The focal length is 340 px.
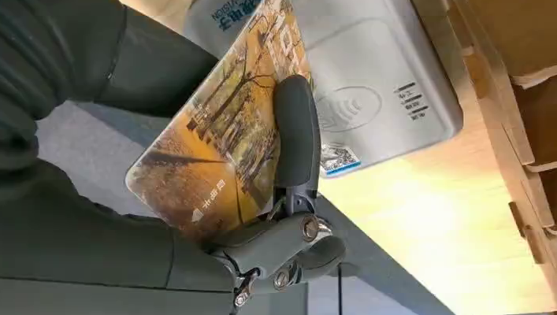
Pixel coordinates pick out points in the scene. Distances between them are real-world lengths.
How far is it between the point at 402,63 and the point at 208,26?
0.262 ft

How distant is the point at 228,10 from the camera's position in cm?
13.2

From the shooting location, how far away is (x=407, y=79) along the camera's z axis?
5.62 inches

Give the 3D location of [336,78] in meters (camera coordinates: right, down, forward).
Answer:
(0.024, -0.033, 0.144)

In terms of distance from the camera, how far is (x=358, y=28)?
127mm

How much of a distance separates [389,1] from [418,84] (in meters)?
0.040

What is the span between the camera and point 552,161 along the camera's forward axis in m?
0.097

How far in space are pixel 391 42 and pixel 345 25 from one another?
0.064ft

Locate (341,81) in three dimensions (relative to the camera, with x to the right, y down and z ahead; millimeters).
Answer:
(27, -32, 145)

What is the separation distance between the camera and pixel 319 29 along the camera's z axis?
128 mm

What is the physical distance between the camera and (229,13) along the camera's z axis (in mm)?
133

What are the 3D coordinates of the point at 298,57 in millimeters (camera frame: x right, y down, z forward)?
(8, -39, 132)

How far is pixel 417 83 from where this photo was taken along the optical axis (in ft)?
0.472

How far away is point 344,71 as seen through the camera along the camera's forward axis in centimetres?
14.1

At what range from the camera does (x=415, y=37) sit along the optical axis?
13.1cm
